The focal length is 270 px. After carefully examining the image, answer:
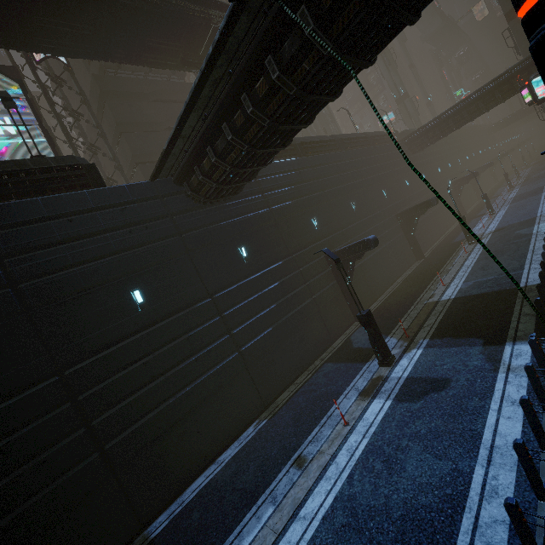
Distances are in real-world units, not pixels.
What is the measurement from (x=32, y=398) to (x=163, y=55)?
902 inches

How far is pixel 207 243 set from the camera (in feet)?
43.4

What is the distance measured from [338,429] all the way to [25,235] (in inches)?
492

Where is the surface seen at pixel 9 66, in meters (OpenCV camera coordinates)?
(-18.93, -14.82, 19.64)

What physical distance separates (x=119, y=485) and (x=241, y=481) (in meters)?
4.19

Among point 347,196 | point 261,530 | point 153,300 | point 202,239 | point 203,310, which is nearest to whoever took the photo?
point 261,530

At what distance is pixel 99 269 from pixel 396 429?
11495mm

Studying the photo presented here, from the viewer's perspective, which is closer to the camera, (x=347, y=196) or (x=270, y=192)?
(x=270, y=192)

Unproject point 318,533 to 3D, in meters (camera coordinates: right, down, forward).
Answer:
(1.08, 6.09, 6.36)

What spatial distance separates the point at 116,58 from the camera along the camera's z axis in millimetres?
18500

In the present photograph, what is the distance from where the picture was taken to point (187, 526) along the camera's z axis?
8.40 m

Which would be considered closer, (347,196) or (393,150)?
(347,196)

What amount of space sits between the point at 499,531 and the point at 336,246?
16098mm

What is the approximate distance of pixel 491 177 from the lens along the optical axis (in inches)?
2269

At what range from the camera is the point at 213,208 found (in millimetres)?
13961

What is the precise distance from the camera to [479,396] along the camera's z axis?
26.0 feet

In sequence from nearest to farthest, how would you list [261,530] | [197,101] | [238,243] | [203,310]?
1. [261,530]
2. [197,101]
3. [203,310]
4. [238,243]

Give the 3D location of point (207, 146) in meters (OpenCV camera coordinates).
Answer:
(-2.55, -4.96, 10.69)

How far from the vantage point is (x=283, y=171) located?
1798 centimetres

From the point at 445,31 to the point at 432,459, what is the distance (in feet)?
318

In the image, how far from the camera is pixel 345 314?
59.8 ft

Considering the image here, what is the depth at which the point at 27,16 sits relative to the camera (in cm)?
1417

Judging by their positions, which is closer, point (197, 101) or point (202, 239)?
point (197, 101)
